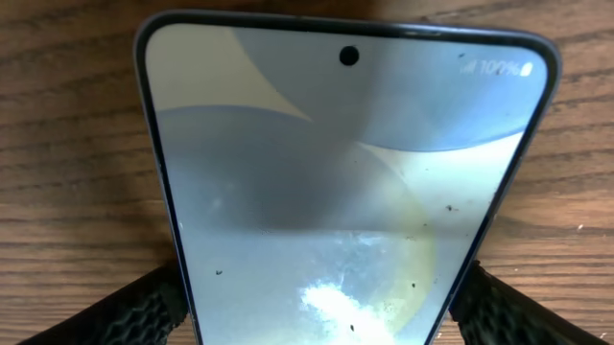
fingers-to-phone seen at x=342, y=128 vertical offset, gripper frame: 52 mm up
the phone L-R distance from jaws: 8 mm to the right
